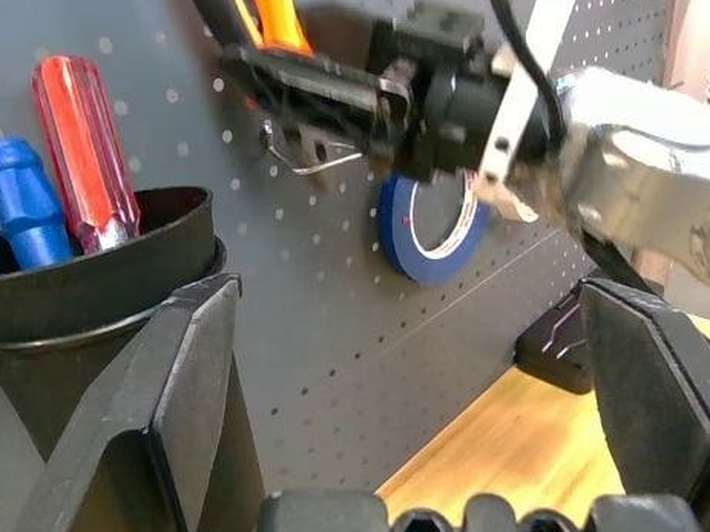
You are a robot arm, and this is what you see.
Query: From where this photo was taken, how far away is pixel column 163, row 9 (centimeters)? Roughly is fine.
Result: 25
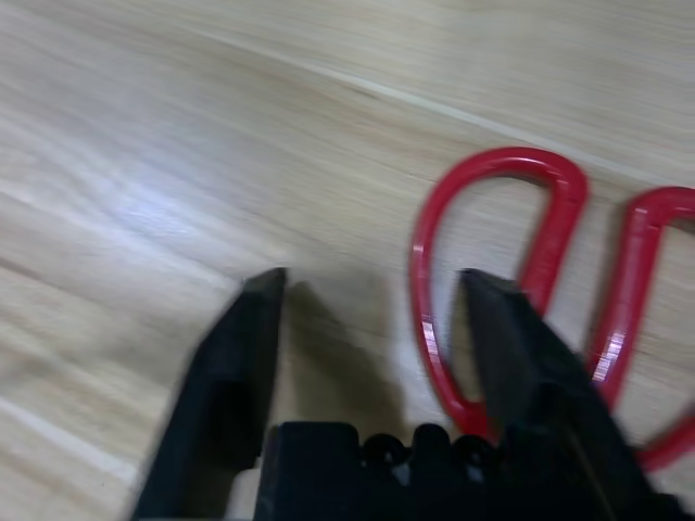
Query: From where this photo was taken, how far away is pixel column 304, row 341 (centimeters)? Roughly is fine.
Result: 12
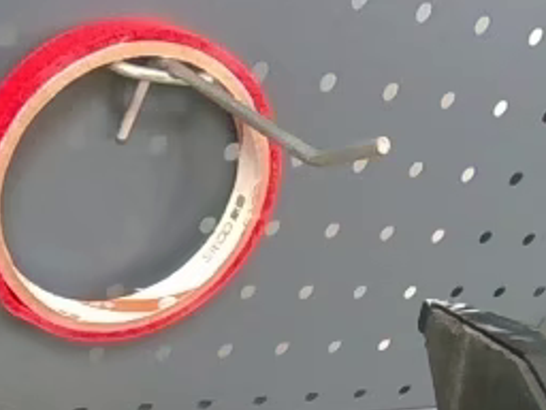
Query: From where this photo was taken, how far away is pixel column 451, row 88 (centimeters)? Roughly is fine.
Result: 28
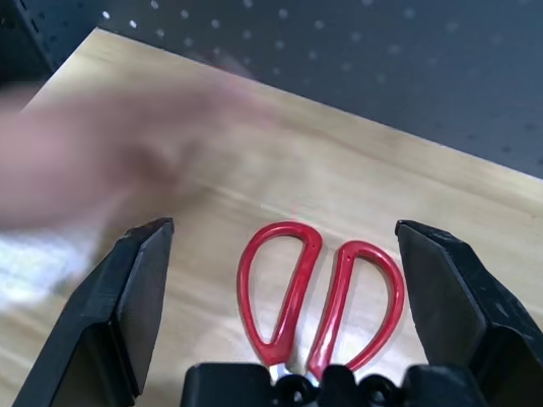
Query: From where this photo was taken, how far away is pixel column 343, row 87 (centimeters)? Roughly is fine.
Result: 28
